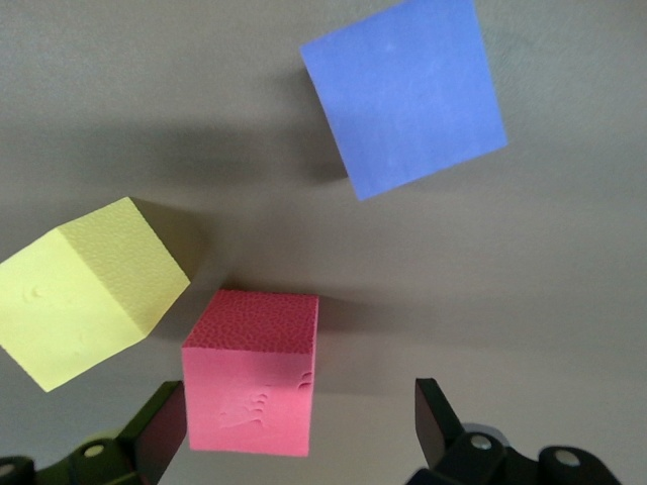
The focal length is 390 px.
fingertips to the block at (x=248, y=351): 31 mm
